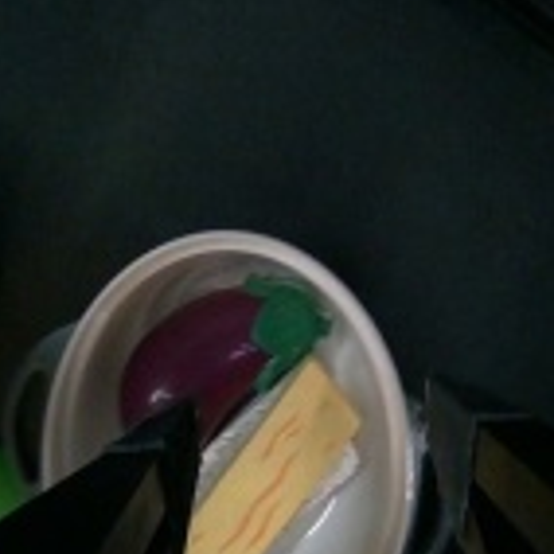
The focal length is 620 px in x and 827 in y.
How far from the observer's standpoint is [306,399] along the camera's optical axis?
0.217 metres

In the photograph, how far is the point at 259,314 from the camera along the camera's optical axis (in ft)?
0.714

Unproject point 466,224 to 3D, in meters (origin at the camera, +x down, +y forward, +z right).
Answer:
(-0.015, 0.230, 0.071)

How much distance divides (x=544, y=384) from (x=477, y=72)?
0.300 ft

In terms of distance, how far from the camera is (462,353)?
0.232 m

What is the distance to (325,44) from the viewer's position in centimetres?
23.0

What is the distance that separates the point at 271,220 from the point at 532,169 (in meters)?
0.098

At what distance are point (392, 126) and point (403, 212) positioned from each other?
0.024m

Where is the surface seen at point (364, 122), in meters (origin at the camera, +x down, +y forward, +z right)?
(-0.042, 0.231, 0.032)

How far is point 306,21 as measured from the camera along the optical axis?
0.230m

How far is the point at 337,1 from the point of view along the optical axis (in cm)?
22.9

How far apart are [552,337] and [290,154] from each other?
4.40 inches

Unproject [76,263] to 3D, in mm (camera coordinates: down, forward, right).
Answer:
(-4, 240, -78)

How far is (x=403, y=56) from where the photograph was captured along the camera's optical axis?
0.229 metres

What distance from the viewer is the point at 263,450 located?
0.218m

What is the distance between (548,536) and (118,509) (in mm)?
65

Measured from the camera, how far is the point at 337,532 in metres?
0.221

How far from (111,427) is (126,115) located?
8.8 centimetres
